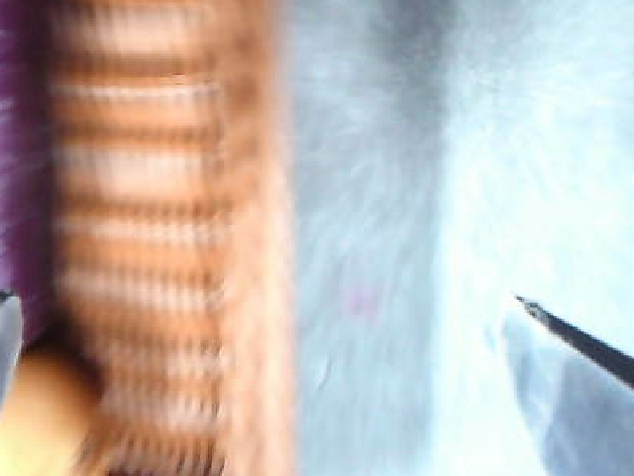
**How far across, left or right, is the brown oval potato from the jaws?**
Left: 1.8 centimetres

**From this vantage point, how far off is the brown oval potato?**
Around 5.7 centimetres

